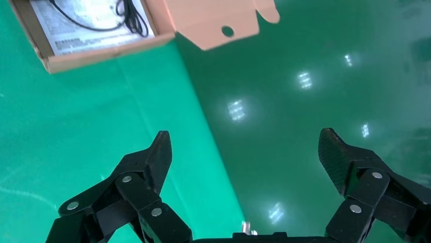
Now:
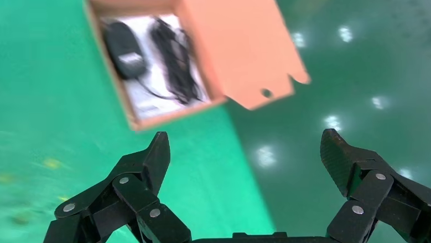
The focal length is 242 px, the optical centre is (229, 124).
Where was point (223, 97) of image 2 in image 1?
[174, 33]
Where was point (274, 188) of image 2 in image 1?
[233, 146]
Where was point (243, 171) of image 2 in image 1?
[197, 126]
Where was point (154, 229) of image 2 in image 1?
on the gripper
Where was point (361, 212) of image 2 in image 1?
on the gripper
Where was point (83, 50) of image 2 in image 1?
out of view
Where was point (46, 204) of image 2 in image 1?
out of view
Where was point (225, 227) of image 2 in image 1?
[174, 190]
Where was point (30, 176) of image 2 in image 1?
out of view
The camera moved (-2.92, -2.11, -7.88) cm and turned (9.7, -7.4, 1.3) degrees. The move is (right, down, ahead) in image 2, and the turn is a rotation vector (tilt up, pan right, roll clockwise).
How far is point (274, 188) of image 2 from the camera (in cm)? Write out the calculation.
Same point in image 1: (233, 146)
Lens distortion: small
Without the rotation = (233, 146) rotated by (-9.7, 7.4, -1.3) degrees = (266, 188)
Parallax in x = 266 - 274 = -8 px, too small to triangulate
Depth by eye: about 54.5 cm
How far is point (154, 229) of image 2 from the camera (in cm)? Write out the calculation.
Same point in image 1: it moves with the camera, so can't triangulate
Depth by eye: about 7.5 cm
